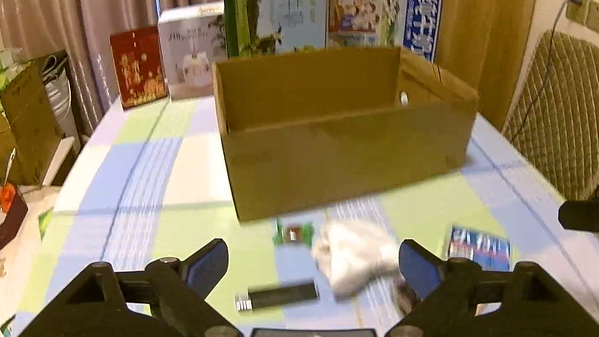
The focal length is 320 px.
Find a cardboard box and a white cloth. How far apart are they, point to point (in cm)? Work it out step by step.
Cardboard box: pixel (316, 128), depth ≈ 32.1 cm
White cloth: pixel (351, 250), depth ≈ 28.9 cm
Offset across the image ≈ 12.3 cm
Depth offset = 32.1 − 28.9 = 3.2 cm
Distance = √(offset across the image² + depth offset²) = √(12.3² + 3.2²) = 12.7 cm
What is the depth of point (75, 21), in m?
1.089
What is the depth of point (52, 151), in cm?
100.7
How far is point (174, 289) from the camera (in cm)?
7.8
